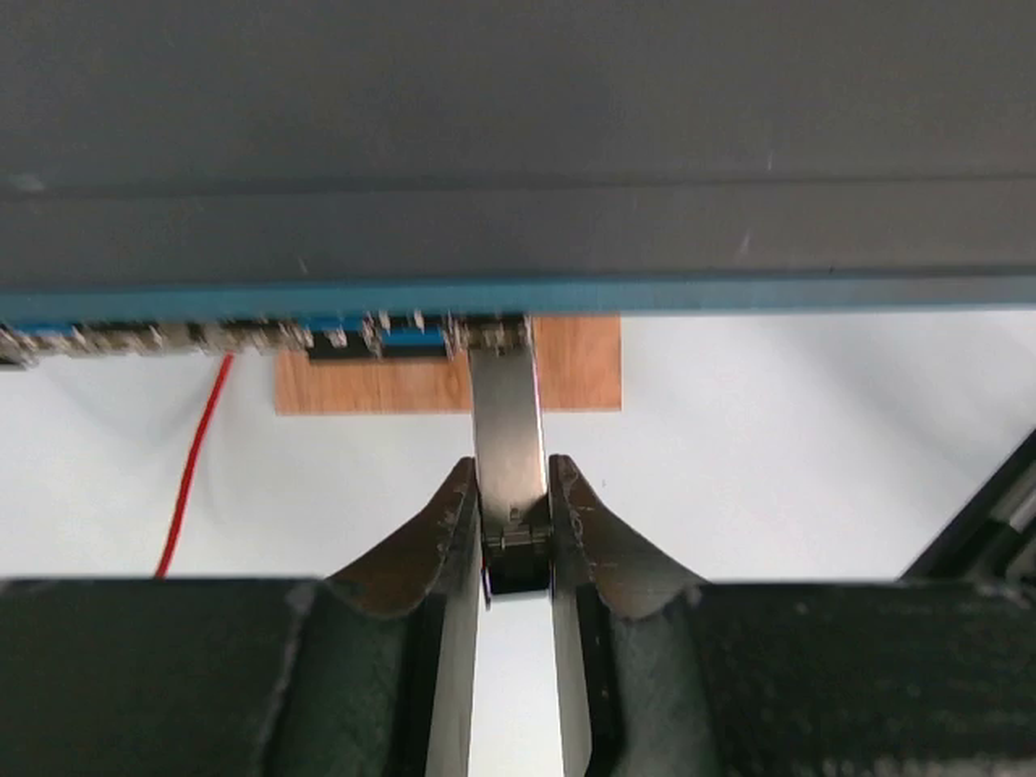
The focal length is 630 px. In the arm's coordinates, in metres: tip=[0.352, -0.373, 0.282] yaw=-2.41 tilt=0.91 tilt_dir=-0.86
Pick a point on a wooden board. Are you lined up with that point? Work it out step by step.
Wooden board: pixel (577, 348)
Going straight down, the gripper lands at: (515, 468)
Gap right in the picture ≈ 0.042 m
Gap up in the picture ≈ 0.054 m
Picture right, in the arm's axes = (cos(yaw), sin(yaw)) = (cos(-2.41), sin(-2.41)) = (-0.744, -0.668)
Picture up, in the arm's axes = (-sin(yaw), cos(yaw)) = (0.668, -0.744)
Move = gap right × picture right + gap up × picture up = 0.042 × (-0.744, -0.668) + 0.054 × (0.668, -0.744) = (0.005, -0.068) m
Target = tip + move = (0.352, -0.373) + (0.005, -0.068) = (0.357, -0.441) m
Length of the move = √(0.005² + (-0.068)²) = 0.068 m
Lined up (within 0.02 m)? 0.068 ≥ 0.02, so no
